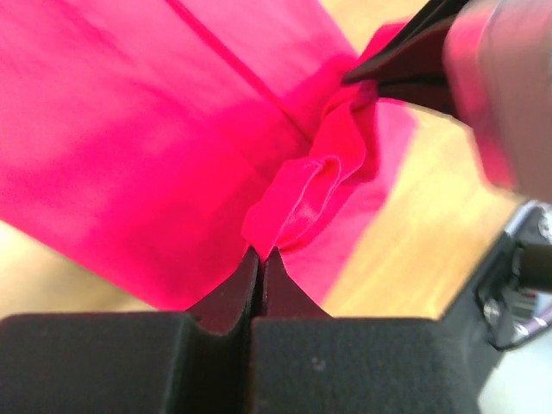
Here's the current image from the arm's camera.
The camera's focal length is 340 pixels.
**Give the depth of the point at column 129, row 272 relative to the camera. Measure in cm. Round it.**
I'd say 19 cm.

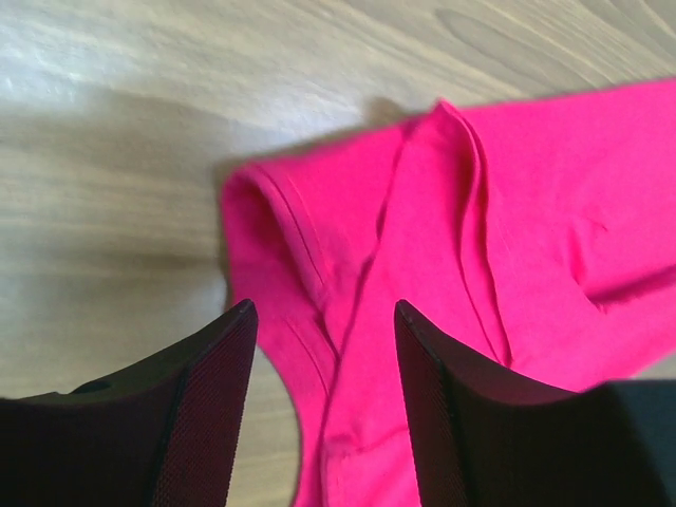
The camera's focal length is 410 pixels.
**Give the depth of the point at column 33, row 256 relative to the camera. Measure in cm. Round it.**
I'd say 14 cm.

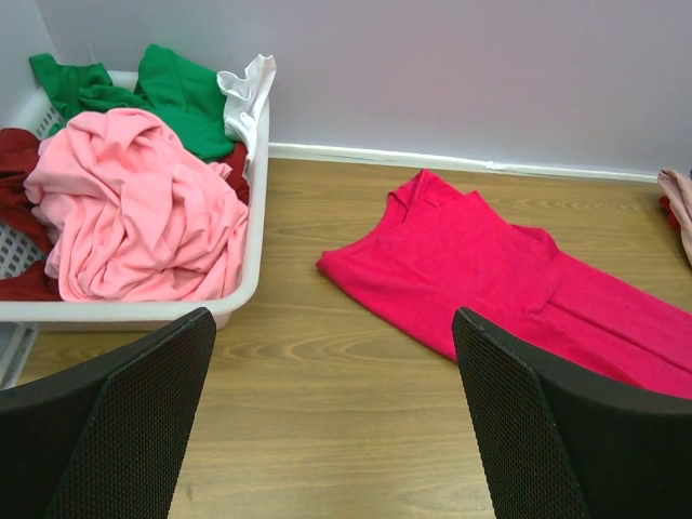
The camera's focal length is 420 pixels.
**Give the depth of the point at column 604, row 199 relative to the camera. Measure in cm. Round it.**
I'd say 67 cm.

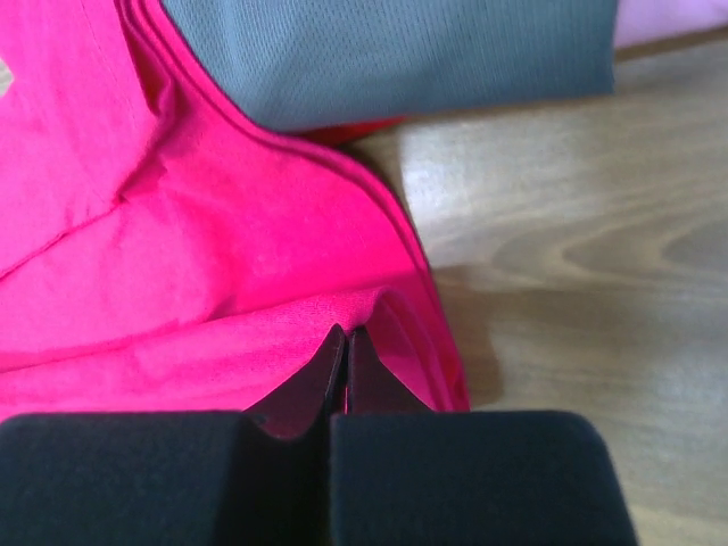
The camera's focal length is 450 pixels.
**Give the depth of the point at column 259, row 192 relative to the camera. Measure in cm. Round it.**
I'd say 17 cm.

